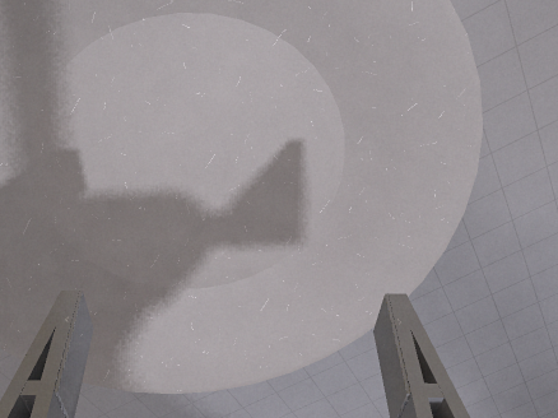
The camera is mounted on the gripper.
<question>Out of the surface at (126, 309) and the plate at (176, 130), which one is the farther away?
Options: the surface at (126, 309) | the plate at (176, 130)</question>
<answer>the surface at (126, 309)</answer>
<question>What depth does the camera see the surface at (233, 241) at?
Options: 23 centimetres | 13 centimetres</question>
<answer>23 centimetres</answer>
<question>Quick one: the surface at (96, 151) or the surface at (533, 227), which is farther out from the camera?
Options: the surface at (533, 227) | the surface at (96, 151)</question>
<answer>the surface at (533, 227)</answer>
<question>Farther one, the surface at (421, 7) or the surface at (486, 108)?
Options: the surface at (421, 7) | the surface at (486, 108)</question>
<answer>the surface at (486, 108)</answer>
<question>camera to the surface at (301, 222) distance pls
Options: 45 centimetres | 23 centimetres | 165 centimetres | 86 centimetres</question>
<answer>23 centimetres</answer>
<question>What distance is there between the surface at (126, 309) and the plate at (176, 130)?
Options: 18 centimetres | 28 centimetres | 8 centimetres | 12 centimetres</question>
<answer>8 centimetres</answer>
